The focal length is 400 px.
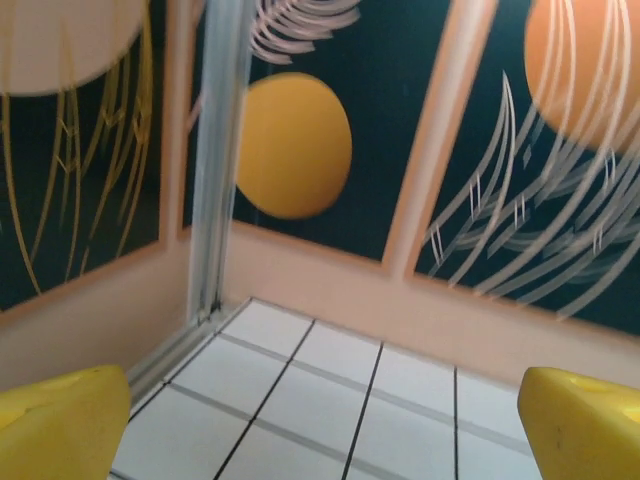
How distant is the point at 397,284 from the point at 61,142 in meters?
0.391

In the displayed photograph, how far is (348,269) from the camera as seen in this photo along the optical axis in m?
0.527

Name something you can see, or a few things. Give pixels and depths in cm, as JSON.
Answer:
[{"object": "aluminium post", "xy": [214, 161], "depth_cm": 50.0}]

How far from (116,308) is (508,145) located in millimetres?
459

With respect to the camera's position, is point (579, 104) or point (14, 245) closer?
point (14, 245)

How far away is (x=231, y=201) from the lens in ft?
1.777

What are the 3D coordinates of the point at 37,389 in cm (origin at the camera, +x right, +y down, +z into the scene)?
(-5.6, 2.9, 7.8)

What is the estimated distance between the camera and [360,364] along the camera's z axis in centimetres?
49.5

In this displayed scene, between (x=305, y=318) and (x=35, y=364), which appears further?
(x=305, y=318)

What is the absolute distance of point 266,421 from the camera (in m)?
0.388

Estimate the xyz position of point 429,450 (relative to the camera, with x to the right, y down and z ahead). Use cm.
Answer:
(11.1, 20.8, 39.2)

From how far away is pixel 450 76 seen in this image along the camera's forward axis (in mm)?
425

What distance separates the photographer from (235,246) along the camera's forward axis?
568 millimetres

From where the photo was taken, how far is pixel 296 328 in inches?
21.23

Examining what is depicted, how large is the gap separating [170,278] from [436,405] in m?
0.359

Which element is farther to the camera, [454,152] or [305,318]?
[305,318]

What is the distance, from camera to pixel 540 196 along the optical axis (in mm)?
435

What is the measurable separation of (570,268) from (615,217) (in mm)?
70
